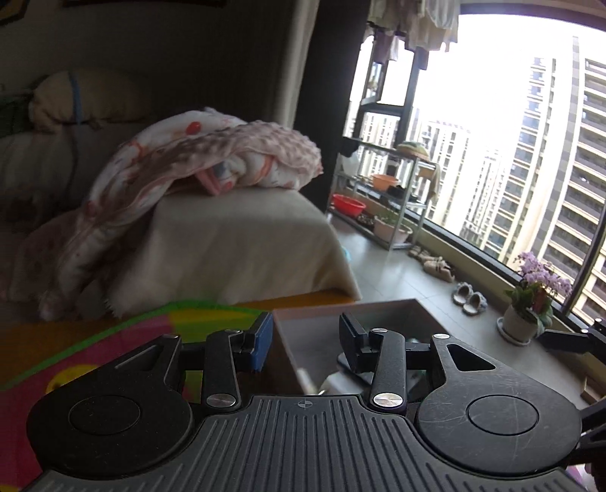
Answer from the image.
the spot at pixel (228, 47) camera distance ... 85.9 centimeters
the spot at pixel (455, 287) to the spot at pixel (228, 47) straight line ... 196.5 centimeters
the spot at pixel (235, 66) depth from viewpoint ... 80.5 centimeters
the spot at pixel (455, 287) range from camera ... 179.6 centimeters
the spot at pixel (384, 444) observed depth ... 4.6 centimeters
